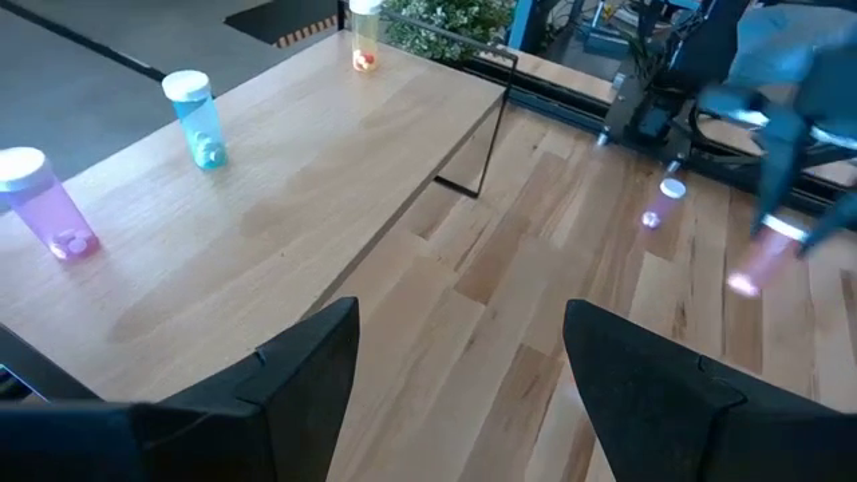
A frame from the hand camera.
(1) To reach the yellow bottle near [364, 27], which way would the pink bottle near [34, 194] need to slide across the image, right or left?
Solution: right
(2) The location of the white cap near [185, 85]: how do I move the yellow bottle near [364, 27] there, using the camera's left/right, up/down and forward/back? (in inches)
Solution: 3.6 inches to the left, 3.9 inches down and 4.9 inches back
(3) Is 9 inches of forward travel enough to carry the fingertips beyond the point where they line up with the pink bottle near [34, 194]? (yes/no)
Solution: yes
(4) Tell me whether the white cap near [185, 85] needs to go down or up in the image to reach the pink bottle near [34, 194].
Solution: down
